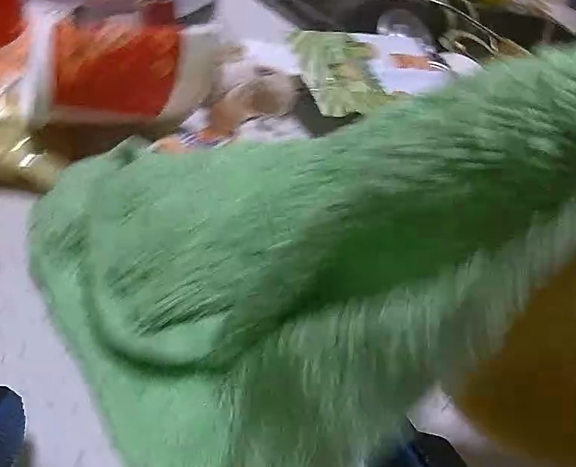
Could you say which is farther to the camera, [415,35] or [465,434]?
[415,35]

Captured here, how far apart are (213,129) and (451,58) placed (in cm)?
39.0

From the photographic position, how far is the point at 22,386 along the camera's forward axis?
145 millimetres

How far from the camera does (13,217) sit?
20.0 cm

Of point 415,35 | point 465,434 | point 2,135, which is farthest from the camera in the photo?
point 415,35

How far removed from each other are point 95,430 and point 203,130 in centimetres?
16.7

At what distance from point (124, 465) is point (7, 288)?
0.094m

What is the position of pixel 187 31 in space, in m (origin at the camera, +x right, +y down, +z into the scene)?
(-0.040, -0.088, 0.185)

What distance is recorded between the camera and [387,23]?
529 millimetres

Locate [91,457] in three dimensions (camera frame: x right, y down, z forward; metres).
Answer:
(-0.064, 0.076, 0.134)

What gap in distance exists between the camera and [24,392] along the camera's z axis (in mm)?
143

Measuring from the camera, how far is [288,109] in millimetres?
284

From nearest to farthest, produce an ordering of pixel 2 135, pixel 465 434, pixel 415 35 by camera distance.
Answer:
pixel 465 434 → pixel 2 135 → pixel 415 35

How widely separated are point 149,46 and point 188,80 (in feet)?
0.084

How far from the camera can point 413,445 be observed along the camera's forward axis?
8.6 centimetres

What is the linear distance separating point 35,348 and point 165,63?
0.430 ft

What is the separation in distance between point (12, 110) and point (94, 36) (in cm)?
7.0

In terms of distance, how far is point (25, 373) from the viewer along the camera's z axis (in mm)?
149

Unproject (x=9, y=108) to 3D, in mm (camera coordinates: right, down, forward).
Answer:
(-140, -69, 204)

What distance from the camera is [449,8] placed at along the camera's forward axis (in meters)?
0.566

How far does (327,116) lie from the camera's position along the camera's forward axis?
266mm
